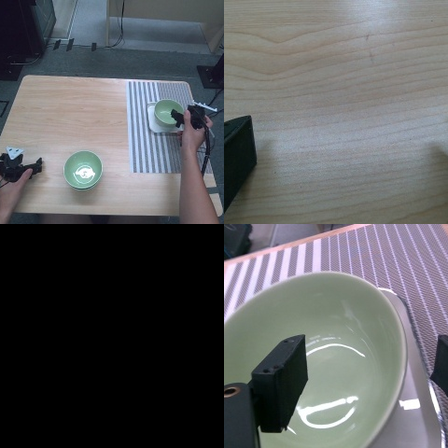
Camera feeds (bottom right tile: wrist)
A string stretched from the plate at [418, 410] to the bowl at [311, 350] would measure 10.2 centimetres.
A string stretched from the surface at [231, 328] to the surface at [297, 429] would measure 8.7 centimetres.
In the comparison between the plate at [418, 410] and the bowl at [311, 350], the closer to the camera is the plate.
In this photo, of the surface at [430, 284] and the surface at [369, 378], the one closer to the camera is the surface at [369, 378].
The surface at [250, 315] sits 14.8 centimetres from the camera.
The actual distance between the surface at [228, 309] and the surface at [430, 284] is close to 23.9 centimetres.
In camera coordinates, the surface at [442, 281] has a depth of 18.6 centimetres.
